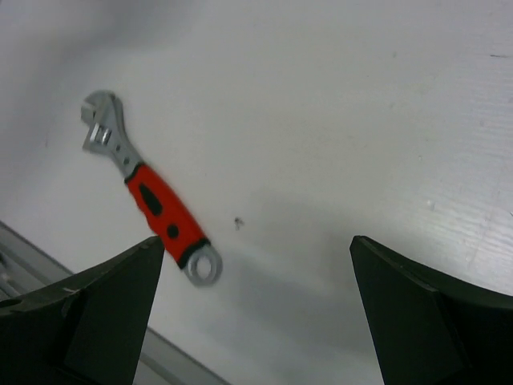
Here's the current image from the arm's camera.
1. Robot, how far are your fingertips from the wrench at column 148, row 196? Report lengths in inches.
6.5 inches
